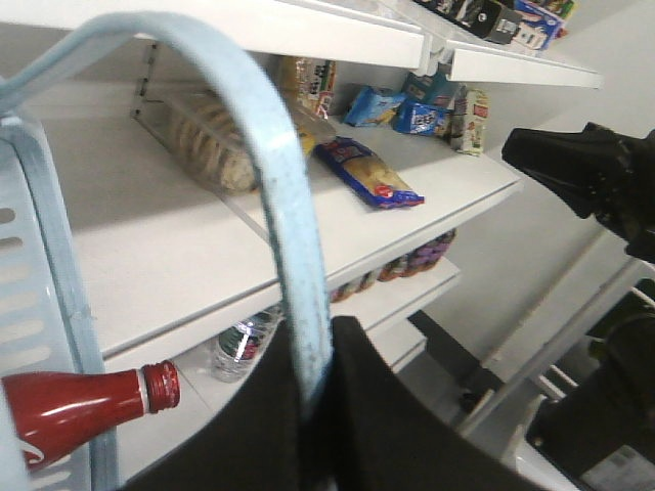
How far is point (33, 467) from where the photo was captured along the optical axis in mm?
266

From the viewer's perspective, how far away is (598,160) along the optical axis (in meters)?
0.358

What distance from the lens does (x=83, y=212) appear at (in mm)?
534

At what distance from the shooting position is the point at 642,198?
1.124 ft

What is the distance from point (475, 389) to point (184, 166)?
1.358 metres

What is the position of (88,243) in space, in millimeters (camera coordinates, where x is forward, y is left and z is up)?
(501, 223, -22)

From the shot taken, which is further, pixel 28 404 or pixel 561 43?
pixel 561 43

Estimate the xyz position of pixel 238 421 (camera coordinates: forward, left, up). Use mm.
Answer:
(74, 11, -29)

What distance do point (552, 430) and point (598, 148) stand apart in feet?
0.916

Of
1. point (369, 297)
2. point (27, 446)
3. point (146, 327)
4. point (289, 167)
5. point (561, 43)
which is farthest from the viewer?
point (561, 43)

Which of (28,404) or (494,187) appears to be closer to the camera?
(28,404)

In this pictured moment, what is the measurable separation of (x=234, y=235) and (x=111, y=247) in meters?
0.153

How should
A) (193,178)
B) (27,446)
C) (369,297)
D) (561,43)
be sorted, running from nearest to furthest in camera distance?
(27,446)
(193,178)
(369,297)
(561,43)

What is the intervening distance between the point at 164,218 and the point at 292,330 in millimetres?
519

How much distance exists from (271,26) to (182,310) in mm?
291

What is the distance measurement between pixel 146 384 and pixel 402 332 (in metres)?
1.308

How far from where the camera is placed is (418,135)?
127.8 cm

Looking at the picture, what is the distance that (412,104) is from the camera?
3.893 feet

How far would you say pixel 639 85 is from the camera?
1245 millimetres

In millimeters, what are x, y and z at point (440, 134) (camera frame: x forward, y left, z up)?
(1307, -328, 227)

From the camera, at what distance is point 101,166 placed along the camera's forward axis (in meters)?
0.613

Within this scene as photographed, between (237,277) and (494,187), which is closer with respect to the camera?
(237,277)

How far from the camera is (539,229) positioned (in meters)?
1.457
